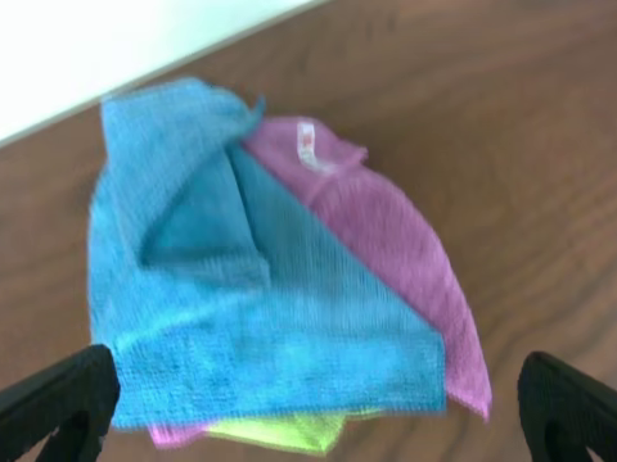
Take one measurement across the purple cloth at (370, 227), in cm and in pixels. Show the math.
Physical span ≈ 18.6 cm
Opposite edges: (281, 118), (485, 366)
Span in the image = √((485 - 281)² + (366 - 118)²) = 321 px
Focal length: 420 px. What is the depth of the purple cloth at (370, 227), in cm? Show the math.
Depth = focal length · physical span / span in the image = 420 · 18.6 / 321 = 24.3 cm
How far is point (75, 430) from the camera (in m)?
0.08
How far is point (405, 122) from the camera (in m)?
0.31
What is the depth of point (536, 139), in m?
0.30
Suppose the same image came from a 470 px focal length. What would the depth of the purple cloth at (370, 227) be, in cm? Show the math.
Depth = focal length · physical span / span in the image = 470 · 18.6 / 321 = 27.2 cm
